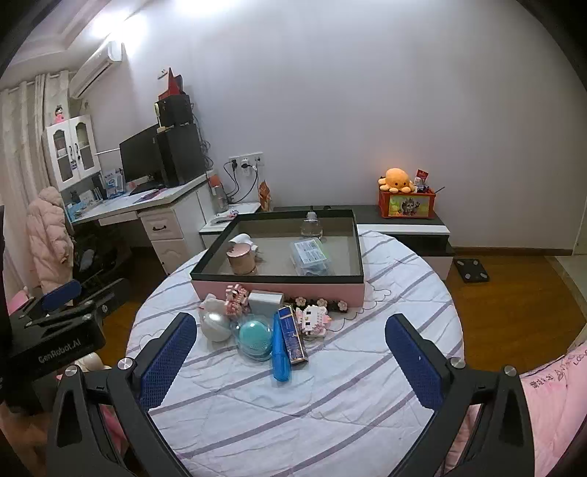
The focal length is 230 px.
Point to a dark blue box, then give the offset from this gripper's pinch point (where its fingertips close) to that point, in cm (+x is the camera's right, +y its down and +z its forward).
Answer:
(292, 336), offset (0.4, 7.1, 14.4)

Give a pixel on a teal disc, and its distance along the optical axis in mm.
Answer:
(255, 337), 276 mm

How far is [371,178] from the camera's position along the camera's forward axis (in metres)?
1.322

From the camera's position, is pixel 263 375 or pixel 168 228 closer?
pixel 263 375

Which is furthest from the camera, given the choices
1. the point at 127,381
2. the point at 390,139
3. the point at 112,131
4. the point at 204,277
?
the point at 112,131

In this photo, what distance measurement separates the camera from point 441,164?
1.147m

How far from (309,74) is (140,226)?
206.5 cm

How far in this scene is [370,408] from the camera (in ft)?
0.620

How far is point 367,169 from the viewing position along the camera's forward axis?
4.259 feet

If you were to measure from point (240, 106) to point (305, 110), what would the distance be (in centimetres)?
42.1

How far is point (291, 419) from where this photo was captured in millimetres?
195

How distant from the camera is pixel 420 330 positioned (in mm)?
262

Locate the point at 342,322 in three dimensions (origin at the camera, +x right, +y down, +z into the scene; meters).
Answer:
(0.075, 0.100, 0.304)

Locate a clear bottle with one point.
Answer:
(311, 228)

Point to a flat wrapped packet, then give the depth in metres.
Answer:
(310, 257), 0.388 metres

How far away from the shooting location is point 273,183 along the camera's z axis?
1.474m

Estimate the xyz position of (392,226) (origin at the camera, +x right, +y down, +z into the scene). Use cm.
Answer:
(55.6, -13.3, 113.1)

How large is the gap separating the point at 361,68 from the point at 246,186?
1.103 meters

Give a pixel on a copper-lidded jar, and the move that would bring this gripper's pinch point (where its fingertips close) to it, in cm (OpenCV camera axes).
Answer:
[241,260], offset (-8.4, -2.1, 26.2)

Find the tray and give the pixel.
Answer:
[352, 253]

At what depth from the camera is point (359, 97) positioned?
1063 millimetres

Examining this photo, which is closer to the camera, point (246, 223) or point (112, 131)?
point (246, 223)

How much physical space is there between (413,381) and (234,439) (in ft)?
0.697
